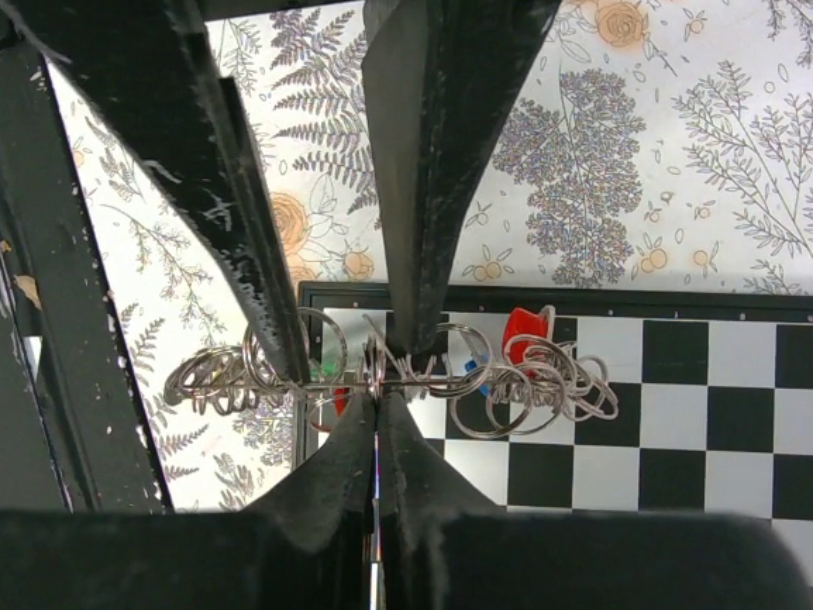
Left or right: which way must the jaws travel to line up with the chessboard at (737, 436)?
right
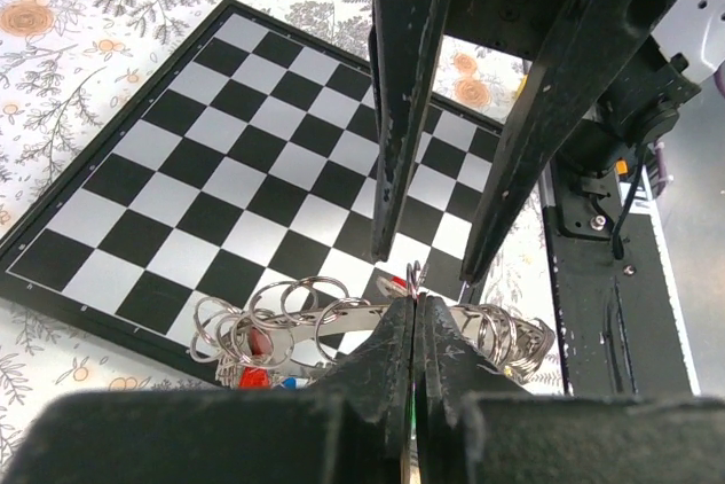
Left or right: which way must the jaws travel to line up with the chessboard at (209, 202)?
left
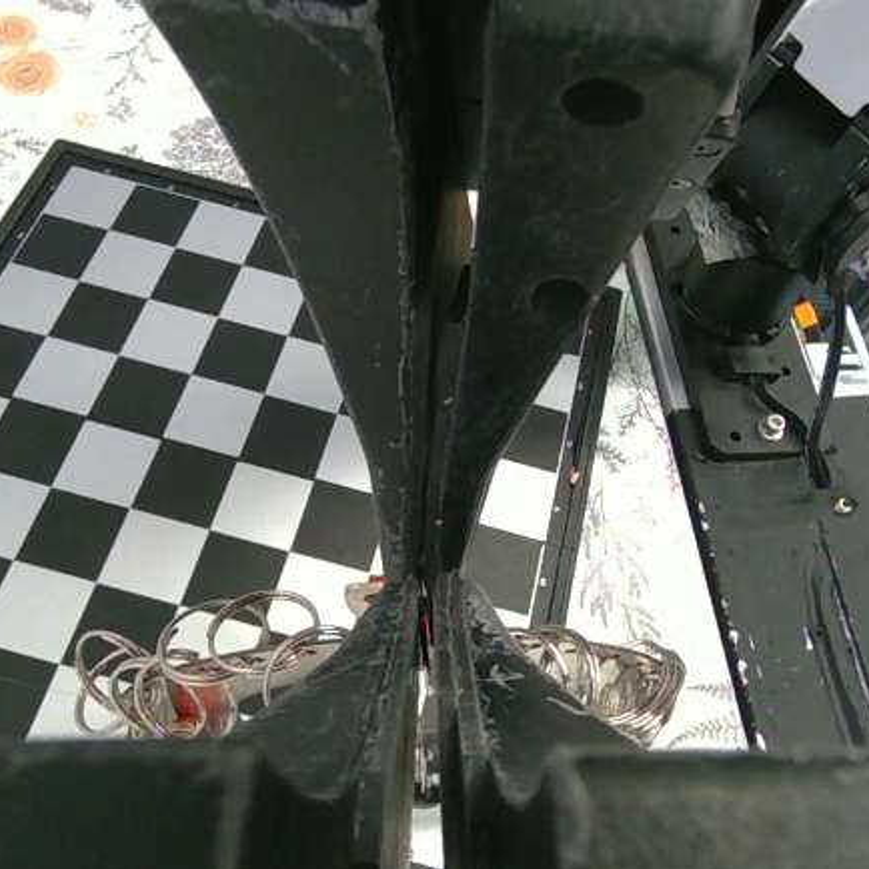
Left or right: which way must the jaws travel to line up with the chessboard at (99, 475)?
left
